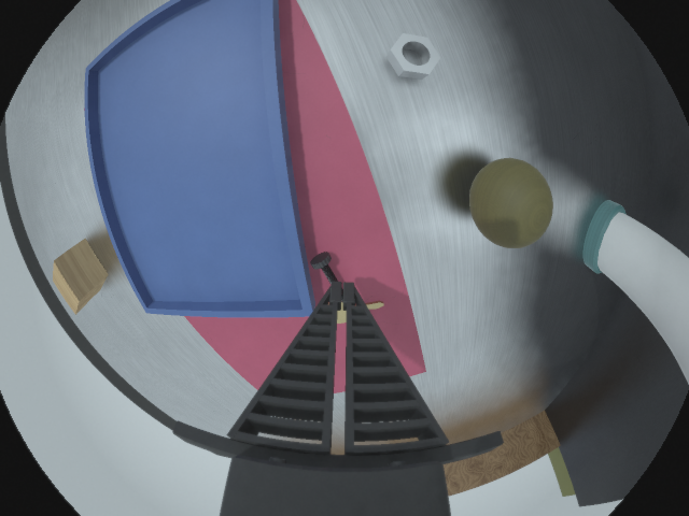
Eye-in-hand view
Looking at this photo, what's the depth of the ball @ 510,203 (inches)? Answer in JSON.

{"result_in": 3.7}

Which one is closer up, the block @ 90,273 or the nut @ 420,48? Answer in JSON.

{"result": "nut"}

If you stretched a string from the ball @ 510,203 straight to the spot at pixel 388,318, how long would it be (inches)? Answer in JSON.

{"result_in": 5.3}

Depth order question: does the spot at pixel 163,364 come after the bolt @ 323,262 going away from the camera? Answer in JSON.

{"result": true}

In this picture, how far from the camera is the tray @ 199,161 (inches)? Answer in JSON.

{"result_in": 4.8}

